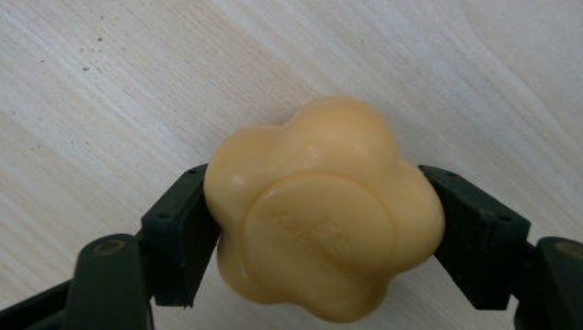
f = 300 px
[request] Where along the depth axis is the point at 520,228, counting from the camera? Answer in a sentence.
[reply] The camera sees the point at 520,228 at a depth of 65 mm.
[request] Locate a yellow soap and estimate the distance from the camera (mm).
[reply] 323,212, 65 mm
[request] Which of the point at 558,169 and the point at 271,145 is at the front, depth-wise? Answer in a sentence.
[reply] From the camera's viewpoint, the closer of the point at 558,169 and the point at 271,145 is the point at 271,145.
